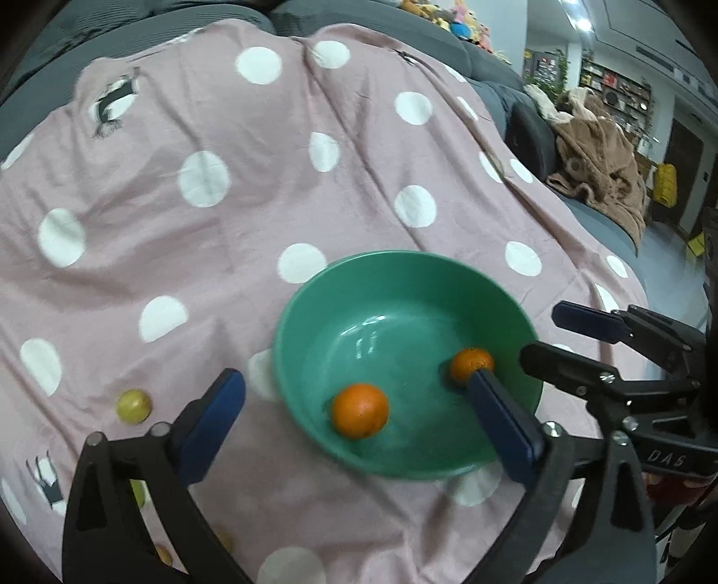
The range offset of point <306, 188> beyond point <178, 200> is 13.3 cm.
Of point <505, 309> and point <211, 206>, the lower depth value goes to point <505, 309>.
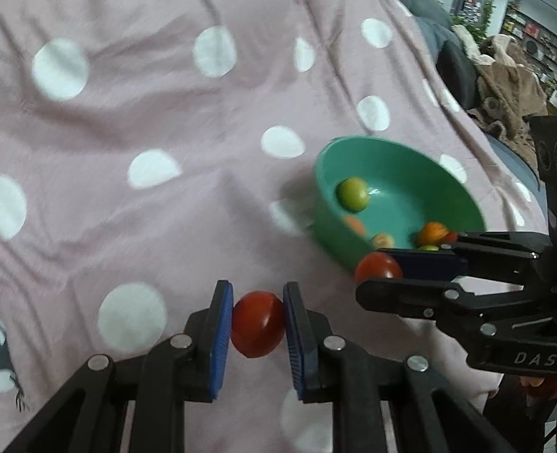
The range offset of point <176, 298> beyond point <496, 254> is 10.8 cm.
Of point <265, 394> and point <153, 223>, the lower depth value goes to point <265, 394>.
